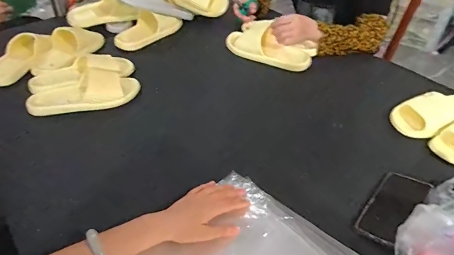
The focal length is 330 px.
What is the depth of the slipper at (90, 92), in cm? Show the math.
Edges: (26, 100), (140, 87)
Real size parallel to the image plane: about 26.7 cm
Size in pixels = sqrt((140 - 26)^2 + (100 - 87)^2) = 115 px
Depth = focal length * real size / size in pixels = 330 * 26.7 / 115 = 76.6 cm
